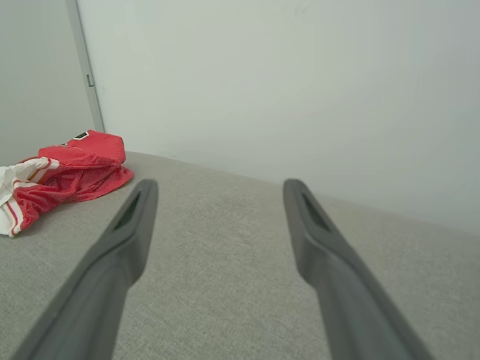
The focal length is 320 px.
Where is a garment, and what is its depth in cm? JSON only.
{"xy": [78, 171], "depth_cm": 45.6}
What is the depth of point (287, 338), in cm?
23.7
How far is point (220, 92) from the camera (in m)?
0.710
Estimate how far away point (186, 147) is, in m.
0.835
